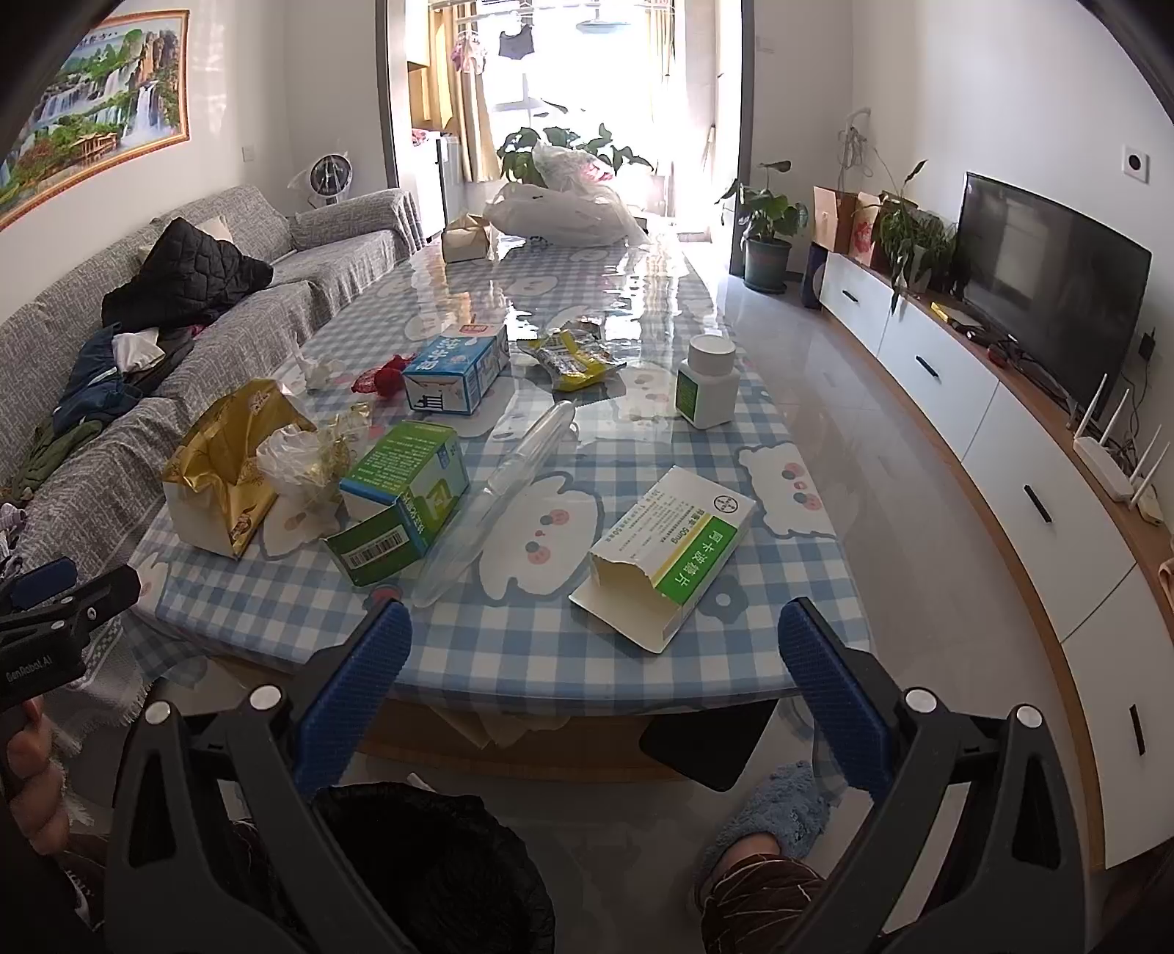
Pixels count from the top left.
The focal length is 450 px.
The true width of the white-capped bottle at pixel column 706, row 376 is 5.0 cm.
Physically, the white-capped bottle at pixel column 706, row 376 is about 7.7 cm in length.
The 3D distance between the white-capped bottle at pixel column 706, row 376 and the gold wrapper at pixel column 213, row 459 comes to 40.1 cm.
